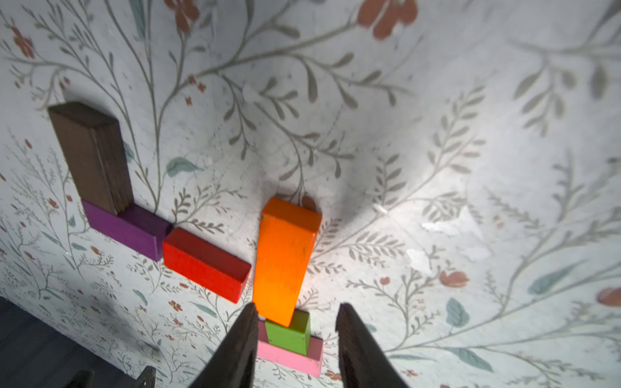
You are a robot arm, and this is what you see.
### Estimate the distance between the camera and pixel (44, 335). [cm] Round it.
50 cm.

### Please report the distance between the lens and pixel (524, 157). [cm] Round it.
8 cm.

### From the camera, how far is pixel (235, 194) in cm? Round it.
12 cm.

